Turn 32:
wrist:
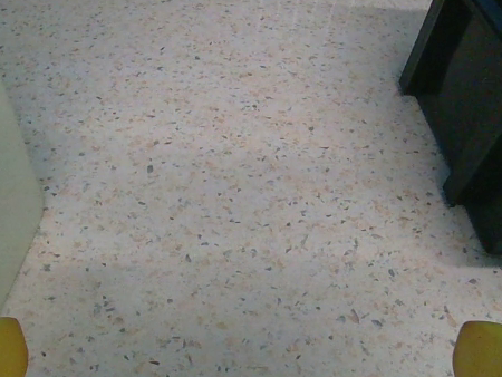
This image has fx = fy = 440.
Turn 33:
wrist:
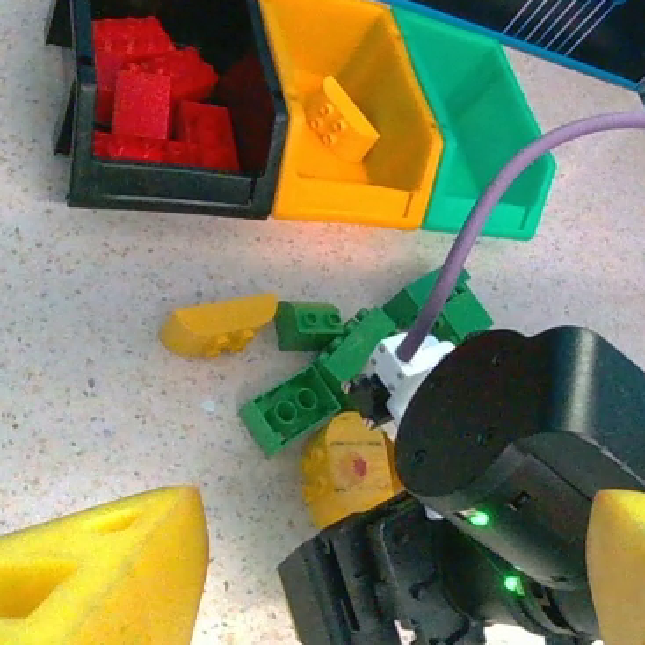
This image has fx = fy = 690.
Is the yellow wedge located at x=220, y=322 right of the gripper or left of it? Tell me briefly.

Left, that's it.

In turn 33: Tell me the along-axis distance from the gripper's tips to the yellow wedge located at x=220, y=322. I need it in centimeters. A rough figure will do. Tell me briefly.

It's 26cm.

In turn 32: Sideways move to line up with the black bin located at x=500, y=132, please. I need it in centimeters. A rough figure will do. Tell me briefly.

Roughly 11cm right.

